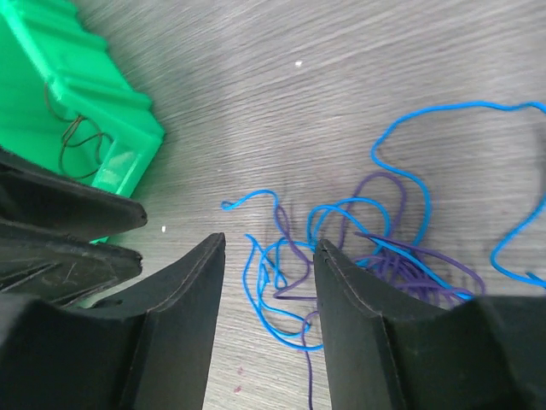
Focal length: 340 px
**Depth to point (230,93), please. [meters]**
0.233

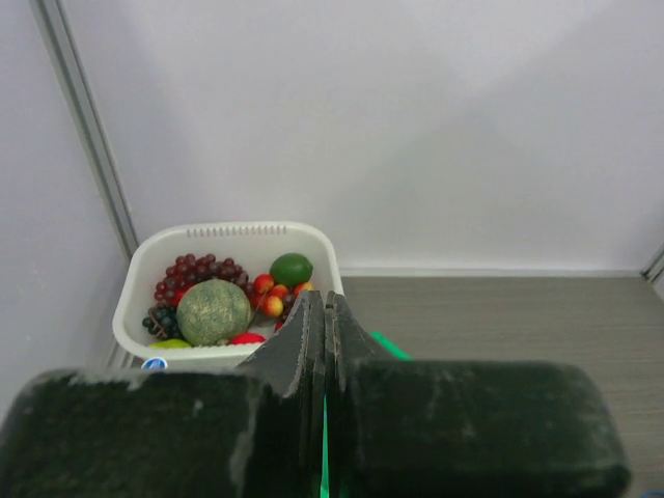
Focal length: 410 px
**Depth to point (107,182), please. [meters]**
0.710

